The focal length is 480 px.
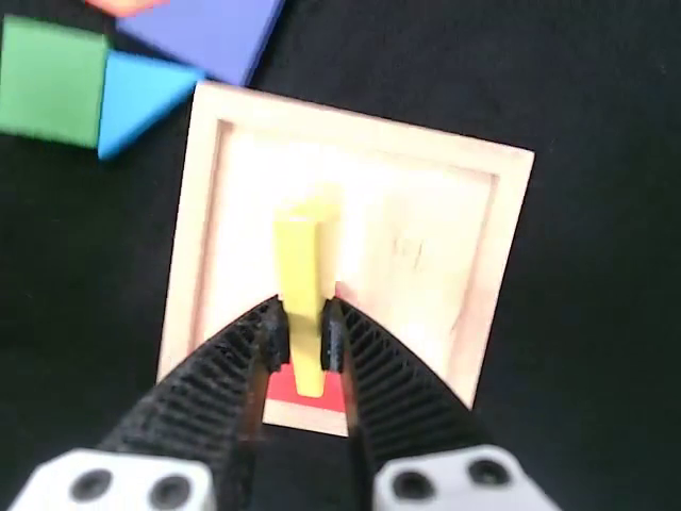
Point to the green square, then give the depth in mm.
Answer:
(52, 81), 172 mm

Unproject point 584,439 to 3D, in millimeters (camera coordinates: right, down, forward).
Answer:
(104, 79, 201)

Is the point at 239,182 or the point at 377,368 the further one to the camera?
the point at 239,182

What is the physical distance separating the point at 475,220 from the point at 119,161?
0.135 meters

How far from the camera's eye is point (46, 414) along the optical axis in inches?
7.65

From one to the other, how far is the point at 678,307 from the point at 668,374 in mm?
28

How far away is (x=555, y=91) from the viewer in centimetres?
17.9

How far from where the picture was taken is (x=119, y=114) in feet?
0.566

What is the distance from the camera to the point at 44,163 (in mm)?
179

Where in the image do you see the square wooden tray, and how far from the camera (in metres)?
(362, 131), 0.177 metres

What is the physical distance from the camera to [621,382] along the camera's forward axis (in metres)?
0.197

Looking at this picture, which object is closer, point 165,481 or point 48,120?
point 165,481

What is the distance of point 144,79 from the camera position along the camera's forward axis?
0.172 m

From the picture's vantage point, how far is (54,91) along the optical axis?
17.2 cm

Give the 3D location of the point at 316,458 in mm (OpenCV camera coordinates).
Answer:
(-7, 87, 201)

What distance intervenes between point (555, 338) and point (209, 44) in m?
0.172

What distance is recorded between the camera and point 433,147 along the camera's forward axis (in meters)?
0.179

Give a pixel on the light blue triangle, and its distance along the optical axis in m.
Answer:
(139, 96), 0.172 m

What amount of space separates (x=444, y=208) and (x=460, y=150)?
2.2cm
